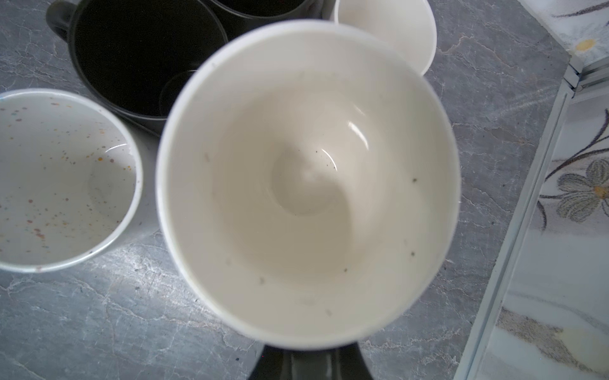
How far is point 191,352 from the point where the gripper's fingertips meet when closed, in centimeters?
18.8

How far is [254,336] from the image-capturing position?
0.181 ft

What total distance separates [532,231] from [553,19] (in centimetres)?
33.6

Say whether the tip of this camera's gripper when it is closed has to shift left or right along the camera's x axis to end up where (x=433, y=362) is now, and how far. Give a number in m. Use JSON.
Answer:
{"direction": "right", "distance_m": 0.152}

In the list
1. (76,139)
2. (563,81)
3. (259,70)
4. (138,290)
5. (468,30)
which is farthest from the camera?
(563,81)

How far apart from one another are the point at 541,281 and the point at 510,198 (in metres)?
0.134

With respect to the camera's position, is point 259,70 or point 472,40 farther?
point 472,40

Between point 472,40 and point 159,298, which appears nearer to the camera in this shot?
point 159,298

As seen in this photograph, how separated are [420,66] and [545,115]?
0.327 meters

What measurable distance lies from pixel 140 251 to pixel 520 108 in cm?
51.1

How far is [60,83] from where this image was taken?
0.190 meters

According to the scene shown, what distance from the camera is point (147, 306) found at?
0.650ft

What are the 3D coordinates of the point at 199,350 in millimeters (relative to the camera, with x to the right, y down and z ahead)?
(-108, 152, 207)

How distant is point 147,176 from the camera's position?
122 millimetres

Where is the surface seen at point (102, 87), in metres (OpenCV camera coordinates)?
(-0.119, -0.051, 0.123)

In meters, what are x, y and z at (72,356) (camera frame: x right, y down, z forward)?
(-0.204, 0.139, 0.184)

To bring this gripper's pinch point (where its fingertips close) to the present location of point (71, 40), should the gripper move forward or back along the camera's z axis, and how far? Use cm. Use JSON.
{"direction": "forward", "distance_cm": 1.9}

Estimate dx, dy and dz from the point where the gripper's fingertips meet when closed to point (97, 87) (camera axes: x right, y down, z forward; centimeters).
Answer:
(-11.7, -9.9, 2.3)

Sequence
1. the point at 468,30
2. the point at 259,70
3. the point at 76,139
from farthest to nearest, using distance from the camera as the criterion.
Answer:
1. the point at 468,30
2. the point at 76,139
3. the point at 259,70

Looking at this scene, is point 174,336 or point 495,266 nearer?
point 174,336

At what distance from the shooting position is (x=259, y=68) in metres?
0.062

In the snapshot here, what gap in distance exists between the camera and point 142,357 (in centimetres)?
19.6

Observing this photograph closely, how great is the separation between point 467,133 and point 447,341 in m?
0.256

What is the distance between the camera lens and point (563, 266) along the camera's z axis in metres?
0.310

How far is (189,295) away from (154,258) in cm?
4.7

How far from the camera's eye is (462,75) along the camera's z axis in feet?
0.972

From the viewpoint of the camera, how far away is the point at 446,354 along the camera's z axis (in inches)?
10.71
